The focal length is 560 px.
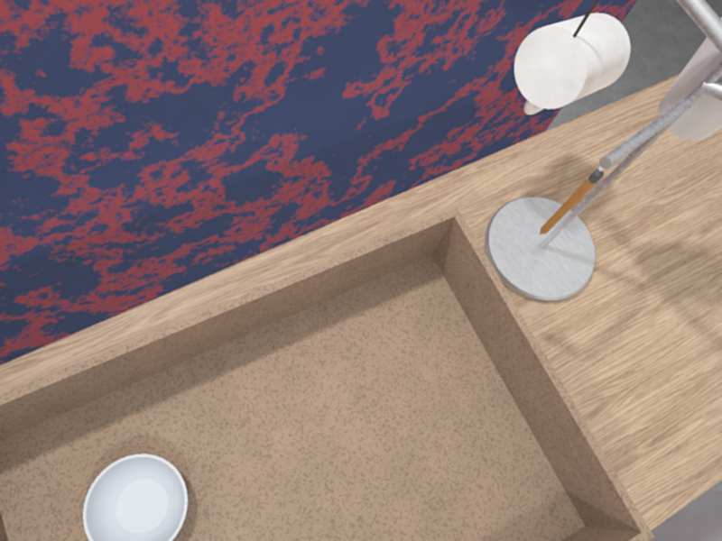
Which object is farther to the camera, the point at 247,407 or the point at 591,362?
the point at 591,362

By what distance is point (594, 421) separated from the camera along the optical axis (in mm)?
719

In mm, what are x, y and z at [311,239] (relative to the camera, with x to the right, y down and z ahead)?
(-67, -42, 767)

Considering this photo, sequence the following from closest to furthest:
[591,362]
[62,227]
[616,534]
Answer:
[616,534], [591,362], [62,227]

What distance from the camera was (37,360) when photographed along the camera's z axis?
26.36 inches

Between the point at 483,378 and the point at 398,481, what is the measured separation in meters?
0.17

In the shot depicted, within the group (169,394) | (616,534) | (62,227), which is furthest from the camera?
(62,227)

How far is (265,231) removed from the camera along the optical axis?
1201 mm

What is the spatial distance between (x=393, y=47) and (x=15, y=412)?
686 mm

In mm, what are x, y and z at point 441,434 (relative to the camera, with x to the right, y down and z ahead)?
(99, 200, 689)

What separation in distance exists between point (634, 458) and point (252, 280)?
53.6cm

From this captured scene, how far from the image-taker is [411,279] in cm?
75.9

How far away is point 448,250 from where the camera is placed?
721 mm

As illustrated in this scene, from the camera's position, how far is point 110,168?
0.78 metres

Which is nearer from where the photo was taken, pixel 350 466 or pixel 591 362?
pixel 350 466

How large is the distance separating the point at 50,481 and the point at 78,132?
0.41 m

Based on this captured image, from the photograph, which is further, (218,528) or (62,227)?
(62,227)

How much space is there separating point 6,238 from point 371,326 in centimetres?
53.5

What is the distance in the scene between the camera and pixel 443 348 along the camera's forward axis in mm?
729

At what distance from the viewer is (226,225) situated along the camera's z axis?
1.09 m

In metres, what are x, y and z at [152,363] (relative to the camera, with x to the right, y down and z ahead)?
(-0.235, 0.106, 0.638)

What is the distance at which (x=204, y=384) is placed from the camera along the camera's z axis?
67.8cm

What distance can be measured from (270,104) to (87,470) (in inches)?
21.12
